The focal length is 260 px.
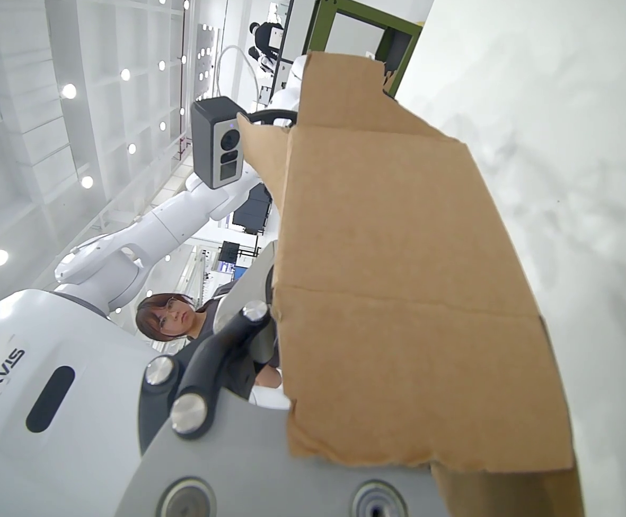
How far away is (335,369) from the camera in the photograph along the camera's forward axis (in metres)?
0.059

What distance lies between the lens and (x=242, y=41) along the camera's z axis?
202.90 inches

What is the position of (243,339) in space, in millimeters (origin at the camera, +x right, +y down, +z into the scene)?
(-21, 24, 75)

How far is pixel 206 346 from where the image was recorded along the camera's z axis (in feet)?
0.234

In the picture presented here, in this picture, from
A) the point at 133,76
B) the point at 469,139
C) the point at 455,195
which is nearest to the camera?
the point at 455,195

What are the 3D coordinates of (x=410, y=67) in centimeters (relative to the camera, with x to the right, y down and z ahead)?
(18.7, -36.4, 44.6)

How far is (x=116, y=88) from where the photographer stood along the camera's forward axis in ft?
13.013

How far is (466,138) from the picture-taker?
315mm

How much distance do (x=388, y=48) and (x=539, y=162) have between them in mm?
776

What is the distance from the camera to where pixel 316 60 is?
0.104 m

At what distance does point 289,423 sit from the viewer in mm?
55

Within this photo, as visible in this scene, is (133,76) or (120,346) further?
(133,76)

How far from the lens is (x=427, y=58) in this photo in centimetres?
39.6

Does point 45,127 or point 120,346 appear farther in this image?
point 45,127

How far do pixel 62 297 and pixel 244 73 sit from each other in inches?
270.30

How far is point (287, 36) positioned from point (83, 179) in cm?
485.0

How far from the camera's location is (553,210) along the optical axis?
0.719 feet

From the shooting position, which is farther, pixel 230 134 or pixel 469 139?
pixel 469 139

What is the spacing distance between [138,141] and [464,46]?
21.728 ft

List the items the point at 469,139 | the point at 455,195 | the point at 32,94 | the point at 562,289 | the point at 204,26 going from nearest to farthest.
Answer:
the point at 455,195 → the point at 562,289 → the point at 469,139 → the point at 32,94 → the point at 204,26

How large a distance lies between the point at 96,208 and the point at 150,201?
1297 millimetres

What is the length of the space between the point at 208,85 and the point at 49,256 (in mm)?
5274

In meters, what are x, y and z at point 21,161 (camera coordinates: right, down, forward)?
(-4.351, -1.423, 3.016)
